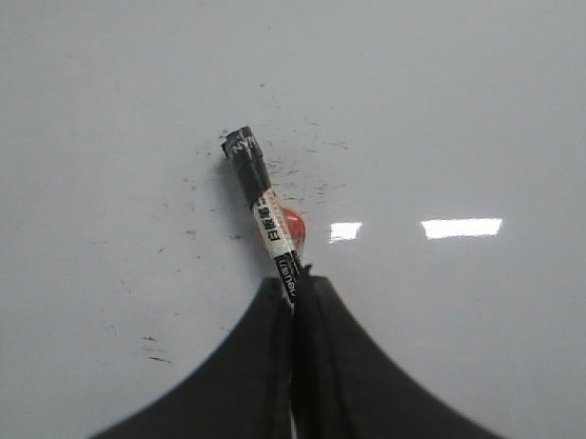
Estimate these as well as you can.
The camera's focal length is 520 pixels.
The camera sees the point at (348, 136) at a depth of 33.2 centimeters.
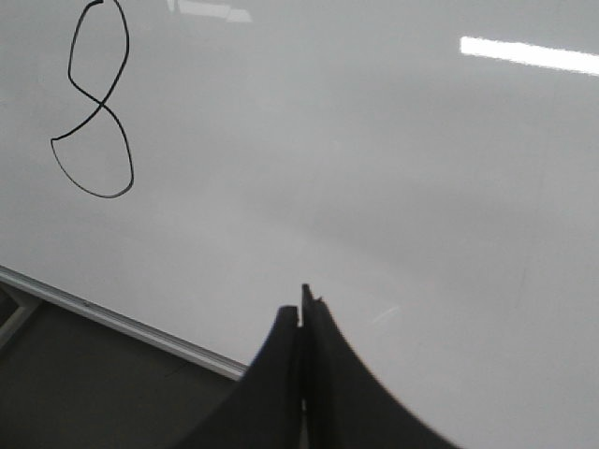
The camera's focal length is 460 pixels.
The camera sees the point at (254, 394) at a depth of 7.5 centimeters.
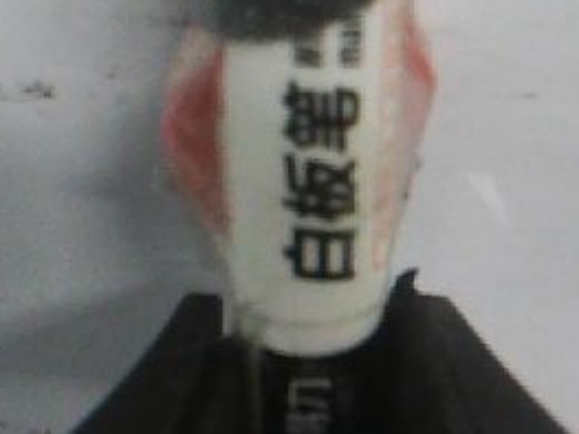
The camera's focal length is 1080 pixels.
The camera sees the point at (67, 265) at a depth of 14.1 centimeters.
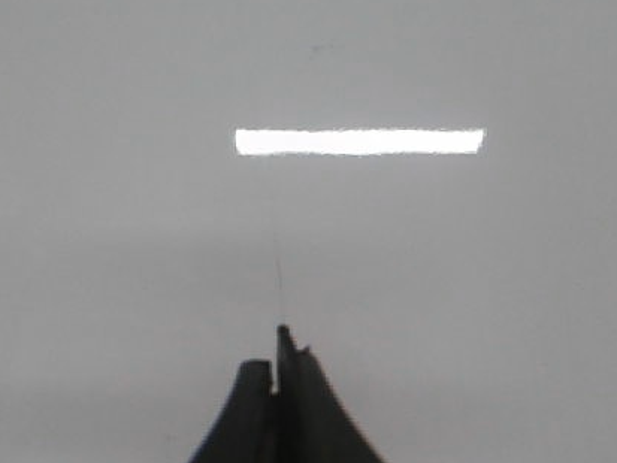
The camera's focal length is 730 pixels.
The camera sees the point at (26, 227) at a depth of 31.6 centimeters.
